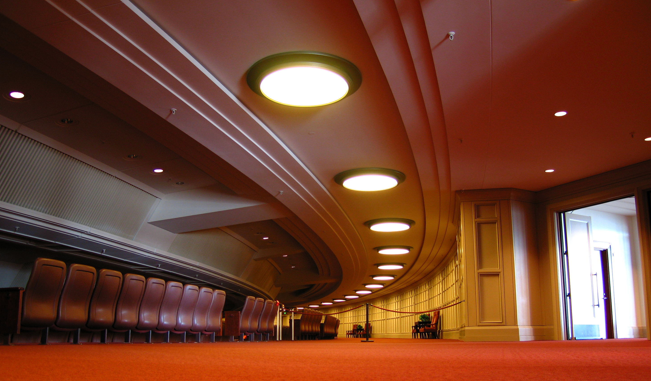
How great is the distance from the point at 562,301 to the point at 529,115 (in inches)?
202

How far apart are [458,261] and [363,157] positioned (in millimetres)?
6060

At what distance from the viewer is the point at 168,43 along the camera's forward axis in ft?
18.8

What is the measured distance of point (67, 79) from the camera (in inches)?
282

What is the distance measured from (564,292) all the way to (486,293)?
1.64 meters

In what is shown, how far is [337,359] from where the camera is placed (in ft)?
12.4

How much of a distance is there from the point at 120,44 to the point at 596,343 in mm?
8174

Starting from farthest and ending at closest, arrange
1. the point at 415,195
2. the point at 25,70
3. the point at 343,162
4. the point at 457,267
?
1. the point at 457,267
2. the point at 415,195
3. the point at 343,162
4. the point at 25,70

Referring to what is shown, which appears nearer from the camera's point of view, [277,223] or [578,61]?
[578,61]

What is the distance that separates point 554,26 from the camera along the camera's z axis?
521 cm

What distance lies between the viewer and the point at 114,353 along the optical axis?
14.2 ft

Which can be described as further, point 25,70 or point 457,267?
point 457,267

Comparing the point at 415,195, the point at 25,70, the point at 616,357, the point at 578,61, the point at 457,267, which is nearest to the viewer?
the point at 616,357

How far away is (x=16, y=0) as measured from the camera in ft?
16.0

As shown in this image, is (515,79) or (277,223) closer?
(515,79)

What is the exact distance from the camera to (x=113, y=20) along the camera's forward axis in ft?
17.4

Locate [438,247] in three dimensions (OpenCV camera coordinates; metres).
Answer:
(4.09, 2.06, 17.67)

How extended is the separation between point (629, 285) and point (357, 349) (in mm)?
10437

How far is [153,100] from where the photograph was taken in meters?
6.90

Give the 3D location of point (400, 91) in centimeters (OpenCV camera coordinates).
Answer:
(101, -135, 662)

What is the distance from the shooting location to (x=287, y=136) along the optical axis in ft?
28.1

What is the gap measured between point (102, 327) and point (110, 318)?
0.18 meters

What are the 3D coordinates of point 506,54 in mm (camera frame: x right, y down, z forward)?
(2145, -1618, 5761)
